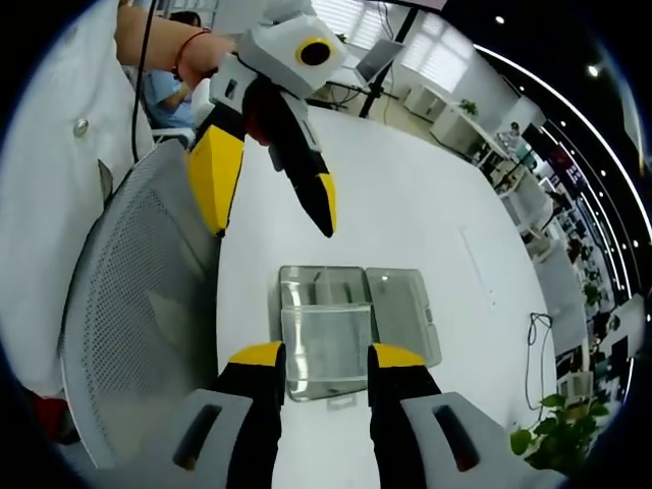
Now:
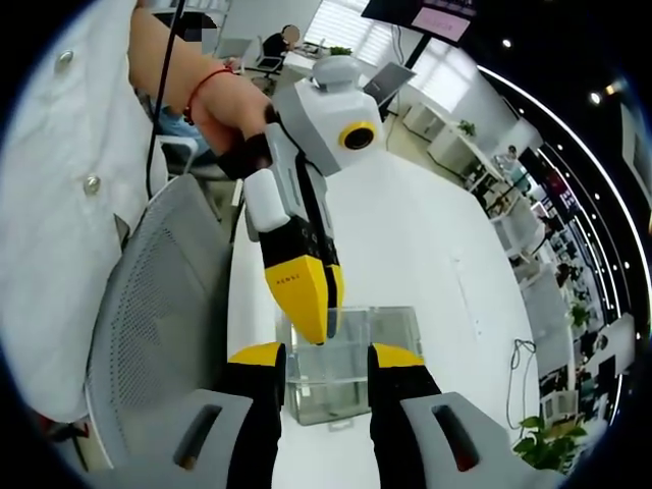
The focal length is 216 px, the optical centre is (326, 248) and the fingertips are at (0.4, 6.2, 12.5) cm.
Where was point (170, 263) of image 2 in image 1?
[158, 225]
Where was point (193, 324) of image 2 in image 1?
[183, 294]
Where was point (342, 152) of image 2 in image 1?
[304, 69]
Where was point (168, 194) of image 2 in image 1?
[154, 156]
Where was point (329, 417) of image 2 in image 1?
[329, 393]
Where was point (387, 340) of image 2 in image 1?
[391, 307]
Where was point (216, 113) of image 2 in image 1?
[195, 65]
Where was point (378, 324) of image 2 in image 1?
[380, 286]
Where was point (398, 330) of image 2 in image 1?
[404, 293]
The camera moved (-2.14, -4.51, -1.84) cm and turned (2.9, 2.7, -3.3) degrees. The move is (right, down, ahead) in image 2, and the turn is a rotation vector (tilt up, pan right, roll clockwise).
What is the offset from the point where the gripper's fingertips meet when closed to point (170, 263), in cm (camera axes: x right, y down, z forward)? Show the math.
In image 1: (158, 225)
Lens distortion: too large to triangulate
Depth ≈ 19.8 cm
Right of the camera ≈ -17.7 cm
Down from the camera ≈ 1.6 cm
From the fingertips = (right, down, depth) - fingertips = (-17.7, 1.6, 19.8) - (0.4, 6.2, 12.5) = (-18.1, -4.6, 7.3) cm
Between the fingers? no
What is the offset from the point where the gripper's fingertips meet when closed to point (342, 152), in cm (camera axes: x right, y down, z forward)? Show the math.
In image 1: (304, 69)
Lens distortion: too large to triangulate
Depth ≈ 15.1 cm
Right of the camera ≈ 1.2 cm
Down from the camera ≈ -7.3 cm
From the fingertips = (right, down, depth) - fingertips = (1.2, -7.3, 15.1) - (0.4, 6.2, 12.5) = (0.8, -13.5, 2.6) cm
Between the fingers? no
